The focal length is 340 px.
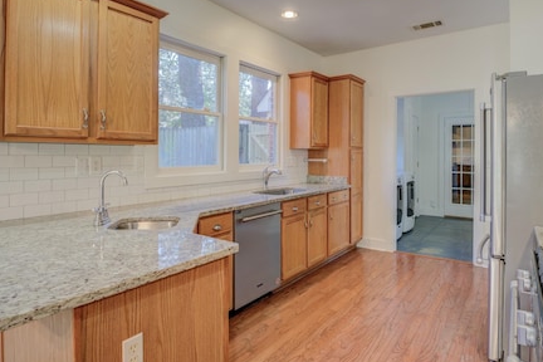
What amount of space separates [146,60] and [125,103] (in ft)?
1.15

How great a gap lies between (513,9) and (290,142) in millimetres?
2587

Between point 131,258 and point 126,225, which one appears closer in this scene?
point 131,258

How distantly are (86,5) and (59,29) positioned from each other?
0.23 meters

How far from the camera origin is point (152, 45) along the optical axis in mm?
2315

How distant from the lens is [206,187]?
3240mm

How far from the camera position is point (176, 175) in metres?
2.96

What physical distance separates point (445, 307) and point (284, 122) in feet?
8.49

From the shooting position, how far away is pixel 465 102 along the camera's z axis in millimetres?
6495

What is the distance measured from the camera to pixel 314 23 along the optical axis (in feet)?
12.0

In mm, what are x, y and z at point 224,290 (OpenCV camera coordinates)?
(-190, 440, 1411)

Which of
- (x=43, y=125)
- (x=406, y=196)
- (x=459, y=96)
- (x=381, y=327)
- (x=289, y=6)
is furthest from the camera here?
(x=459, y=96)

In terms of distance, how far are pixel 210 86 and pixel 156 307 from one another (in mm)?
2576

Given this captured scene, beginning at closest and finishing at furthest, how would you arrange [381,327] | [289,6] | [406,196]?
[381,327] → [289,6] → [406,196]

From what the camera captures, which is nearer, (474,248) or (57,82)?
(57,82)

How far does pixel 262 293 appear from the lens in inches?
118

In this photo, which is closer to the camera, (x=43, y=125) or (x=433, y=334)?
(x=43, y=125)

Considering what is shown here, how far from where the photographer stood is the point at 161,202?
281 cm

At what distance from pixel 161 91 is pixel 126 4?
825 mm

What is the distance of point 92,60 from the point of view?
2.03m

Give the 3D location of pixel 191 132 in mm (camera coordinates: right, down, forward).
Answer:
(-752, -468, 3166)

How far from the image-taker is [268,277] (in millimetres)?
3035

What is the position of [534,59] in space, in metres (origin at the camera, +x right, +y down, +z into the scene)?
(2.10, -0.97, 2.56)
